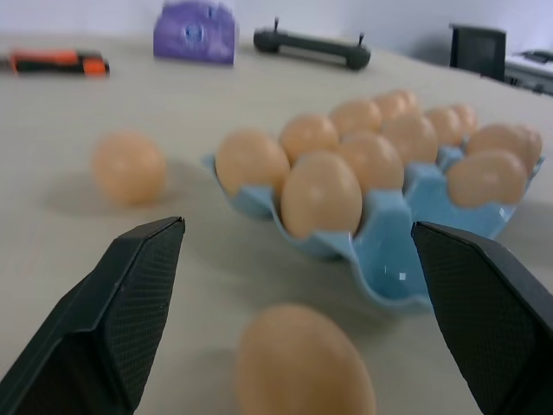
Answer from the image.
**Question:** How far is it from the surface at [387, 201] over to the surface at [420, 232]? I need it in cm. Answer in JSON.
**Answer:** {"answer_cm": 7.9}

**Question:** Calculate the distance from the surface at [314, 203] to the surface at [372, 123]. I need it in cm. Answer in JSON.
**Answer:** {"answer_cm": 11.7}

**Question:** Check whether the camera can see a pale orange-tan loose egg. Answer in JSON.
**Answer:** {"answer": true}

